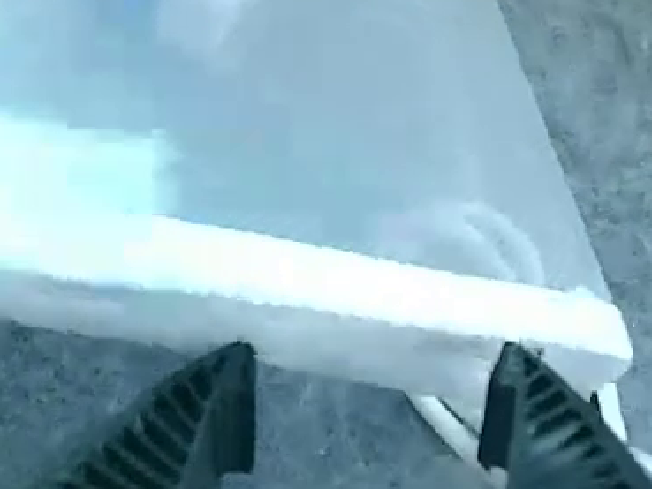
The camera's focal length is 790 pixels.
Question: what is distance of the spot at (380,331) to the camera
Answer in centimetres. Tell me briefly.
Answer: The range from the camera to the spot at (380,331) is 12.3 cm.

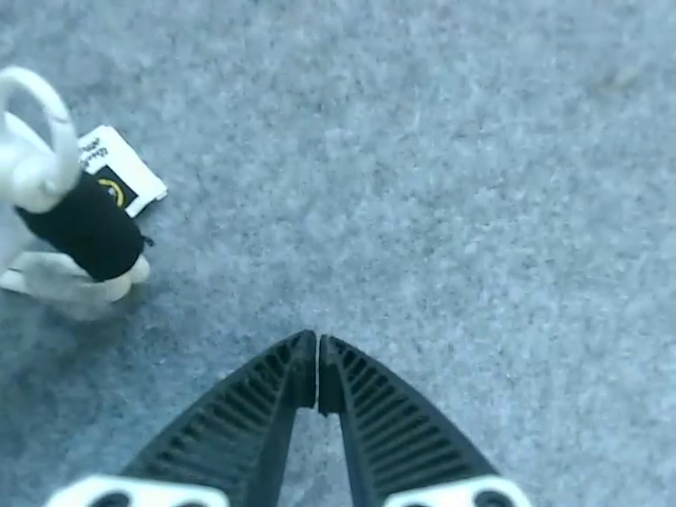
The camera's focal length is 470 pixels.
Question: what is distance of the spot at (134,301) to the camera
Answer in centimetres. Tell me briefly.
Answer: The range from the camera to the spot at (134,301) is 15.0 cm.

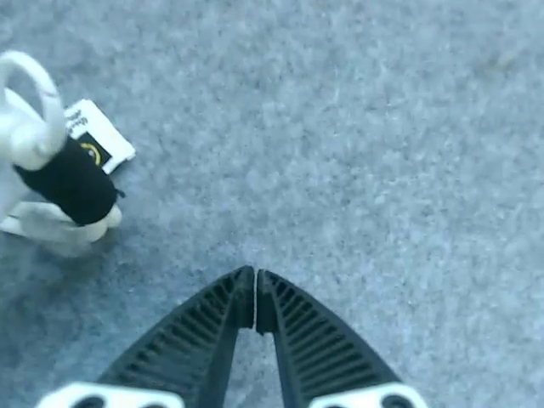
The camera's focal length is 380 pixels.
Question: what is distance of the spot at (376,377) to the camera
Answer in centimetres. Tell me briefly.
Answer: The range from the camera to the spot at (376,377) is 7.9 cm.

